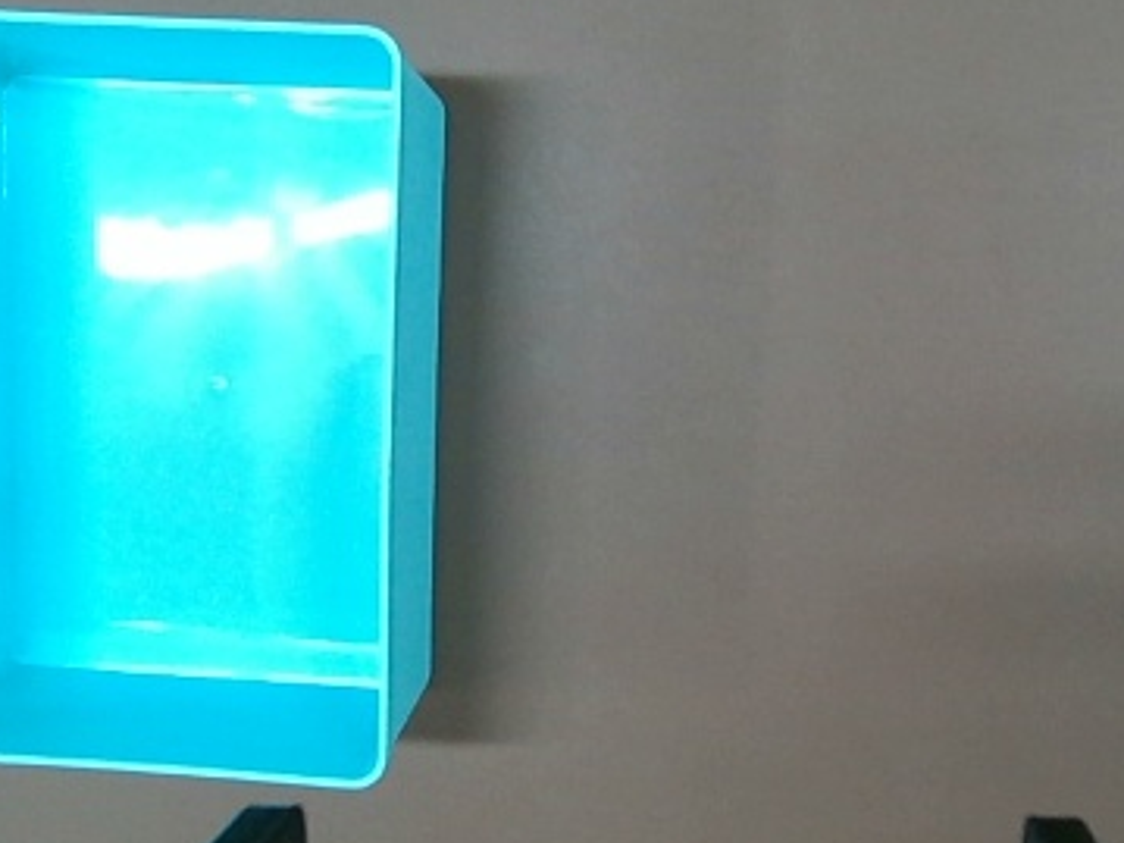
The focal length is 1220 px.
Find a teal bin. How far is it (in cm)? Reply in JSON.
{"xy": [139, 242], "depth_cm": 60.1}
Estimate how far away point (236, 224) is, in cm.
59.8
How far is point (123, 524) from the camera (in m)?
0.616
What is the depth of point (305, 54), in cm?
52.8
